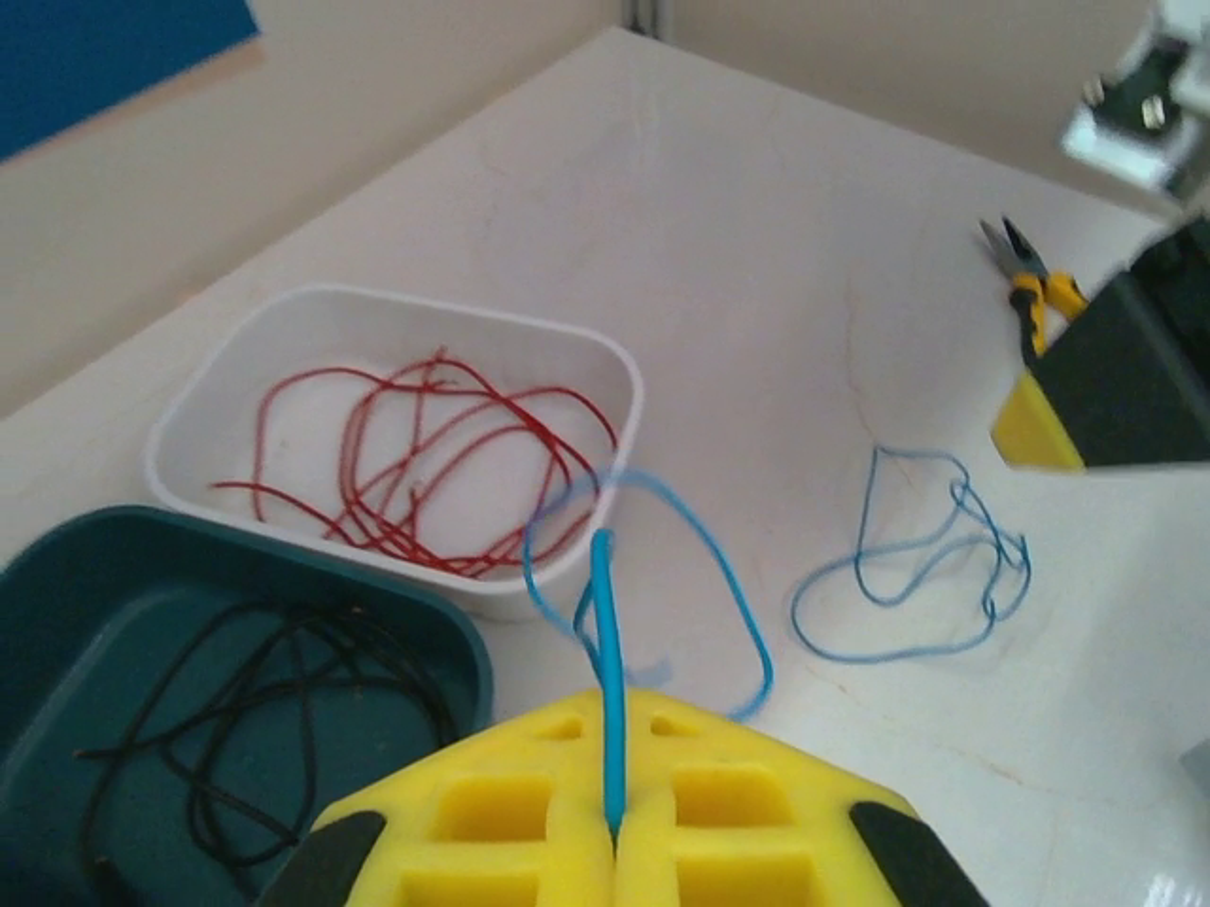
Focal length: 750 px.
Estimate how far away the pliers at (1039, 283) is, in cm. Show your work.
Actual span ≈ 4.0 cm
Edges: (1012, 292), (1070, 274)
Apparent span = √((1070 - 1012)² + (292 - 274)²) = 61 px
Distance = focal length × actual span / apparent span = 750 × 4.0 / 61 = 49.2 cm
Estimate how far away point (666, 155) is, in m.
0.61
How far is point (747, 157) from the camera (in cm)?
60.0
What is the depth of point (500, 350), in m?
0.44
